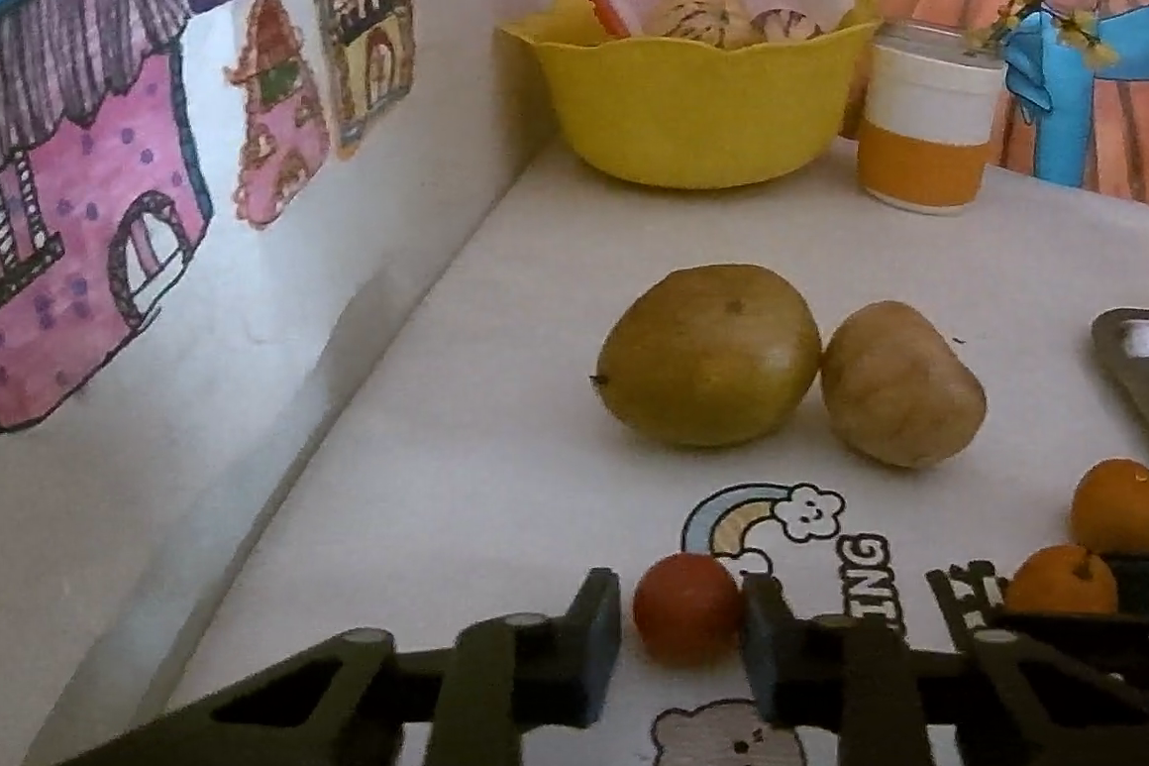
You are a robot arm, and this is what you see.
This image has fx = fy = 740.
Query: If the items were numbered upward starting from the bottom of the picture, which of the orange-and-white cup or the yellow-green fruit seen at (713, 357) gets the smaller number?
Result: the yellow-green fruit
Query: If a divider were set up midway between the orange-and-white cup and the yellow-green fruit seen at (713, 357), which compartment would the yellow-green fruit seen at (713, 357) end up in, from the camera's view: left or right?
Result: left
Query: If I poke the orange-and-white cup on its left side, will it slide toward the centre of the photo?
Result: no
